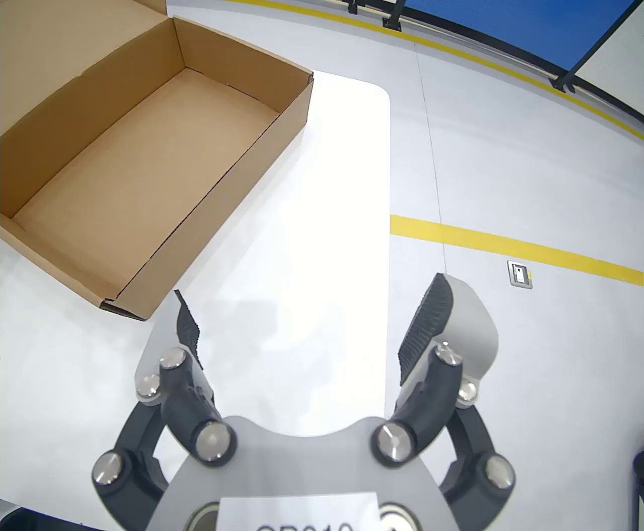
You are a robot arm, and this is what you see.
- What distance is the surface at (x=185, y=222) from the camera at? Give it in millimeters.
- 190 mm
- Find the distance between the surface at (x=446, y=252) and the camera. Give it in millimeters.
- 952 mm
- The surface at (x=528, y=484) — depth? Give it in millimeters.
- 691 mm
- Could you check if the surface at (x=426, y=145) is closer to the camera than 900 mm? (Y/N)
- N
